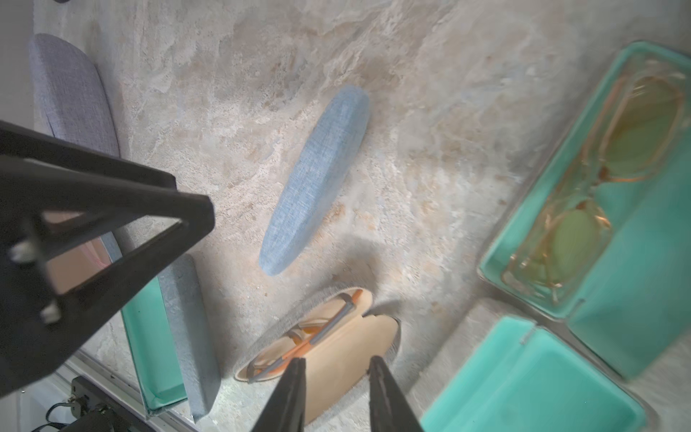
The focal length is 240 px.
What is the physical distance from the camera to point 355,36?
0.224m

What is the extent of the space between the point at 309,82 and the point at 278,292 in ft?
0.695

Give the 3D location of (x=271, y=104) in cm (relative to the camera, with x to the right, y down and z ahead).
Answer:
(-7.1, -12.2, 26.4)

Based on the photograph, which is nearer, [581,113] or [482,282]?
[581,113]

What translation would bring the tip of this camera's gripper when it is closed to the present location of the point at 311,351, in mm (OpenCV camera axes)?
(-25, 65, 142)

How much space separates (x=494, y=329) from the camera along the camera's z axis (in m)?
0.149

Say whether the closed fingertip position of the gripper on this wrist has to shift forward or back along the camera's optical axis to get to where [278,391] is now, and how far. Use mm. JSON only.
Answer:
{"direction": "back", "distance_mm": 21}

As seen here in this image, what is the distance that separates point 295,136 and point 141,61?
0.251m

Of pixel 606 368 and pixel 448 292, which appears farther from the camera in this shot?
pixel 448 292

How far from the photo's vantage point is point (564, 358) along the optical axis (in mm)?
166

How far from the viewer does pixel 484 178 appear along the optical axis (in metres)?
0.194

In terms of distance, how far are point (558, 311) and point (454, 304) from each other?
0.223ft

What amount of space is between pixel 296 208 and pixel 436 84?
0.495ft

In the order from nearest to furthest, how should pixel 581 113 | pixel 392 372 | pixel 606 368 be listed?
pixel 606 368
pixel 581 113
pixel 392 372

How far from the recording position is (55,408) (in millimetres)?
416

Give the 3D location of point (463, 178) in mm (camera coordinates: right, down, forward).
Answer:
(105, -36, 200)

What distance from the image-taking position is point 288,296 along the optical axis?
0.272 meters

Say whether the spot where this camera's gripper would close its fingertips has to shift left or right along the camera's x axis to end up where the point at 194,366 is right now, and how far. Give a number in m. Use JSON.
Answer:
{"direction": "left", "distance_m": 0.147}

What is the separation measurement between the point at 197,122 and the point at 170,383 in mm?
301

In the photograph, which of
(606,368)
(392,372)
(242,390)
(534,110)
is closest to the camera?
(606,368)

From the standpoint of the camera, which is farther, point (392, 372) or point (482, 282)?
point (392, 372)

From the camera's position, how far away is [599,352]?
0.135 metres

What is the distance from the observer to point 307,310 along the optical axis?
0.660 ft

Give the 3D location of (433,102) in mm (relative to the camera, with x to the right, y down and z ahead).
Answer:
(82, -96, 204)

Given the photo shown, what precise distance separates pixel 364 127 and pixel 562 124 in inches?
5.61

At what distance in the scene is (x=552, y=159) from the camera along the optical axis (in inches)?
6.46

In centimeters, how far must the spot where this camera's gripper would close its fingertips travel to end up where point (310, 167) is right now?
12.7
